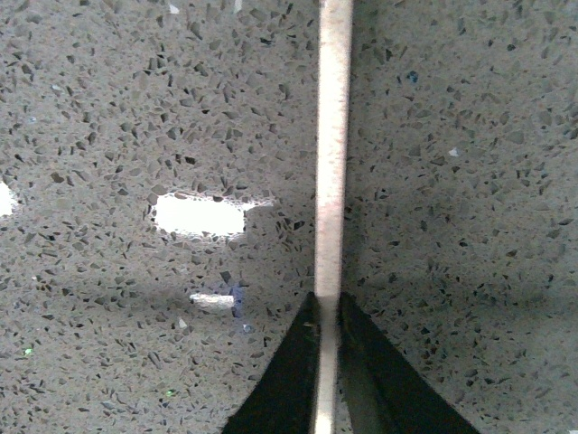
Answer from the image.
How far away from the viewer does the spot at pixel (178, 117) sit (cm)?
9.0
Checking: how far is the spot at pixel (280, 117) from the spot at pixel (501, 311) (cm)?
8.0
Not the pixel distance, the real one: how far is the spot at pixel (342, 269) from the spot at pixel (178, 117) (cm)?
5.9
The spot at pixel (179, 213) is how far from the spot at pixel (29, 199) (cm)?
4.2
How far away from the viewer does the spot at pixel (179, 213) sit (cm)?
9.7
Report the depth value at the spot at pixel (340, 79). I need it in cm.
8.0
